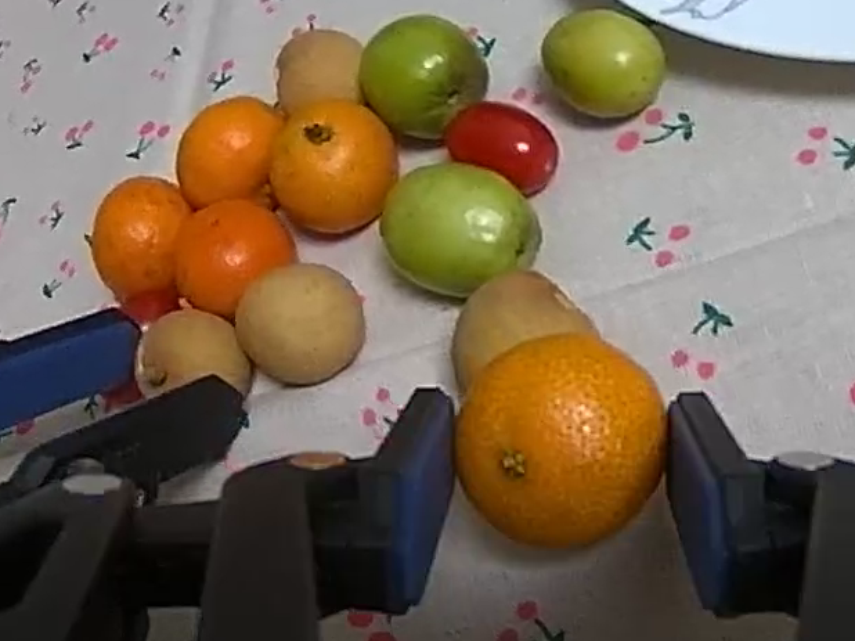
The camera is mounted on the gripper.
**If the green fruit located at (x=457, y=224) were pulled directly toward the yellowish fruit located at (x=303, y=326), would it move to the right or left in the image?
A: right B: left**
B: left

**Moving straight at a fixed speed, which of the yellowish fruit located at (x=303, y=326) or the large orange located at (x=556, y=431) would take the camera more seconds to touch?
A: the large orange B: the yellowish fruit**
B: the yellowish fruit

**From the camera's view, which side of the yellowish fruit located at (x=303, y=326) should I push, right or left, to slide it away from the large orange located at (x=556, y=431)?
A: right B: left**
A: right

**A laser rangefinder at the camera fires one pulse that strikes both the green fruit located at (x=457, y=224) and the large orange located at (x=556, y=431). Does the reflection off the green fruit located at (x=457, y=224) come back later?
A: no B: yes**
B: yes

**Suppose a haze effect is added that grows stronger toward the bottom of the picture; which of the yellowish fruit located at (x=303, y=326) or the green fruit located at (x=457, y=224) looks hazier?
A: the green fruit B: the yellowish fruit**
B: the yellowish fruit

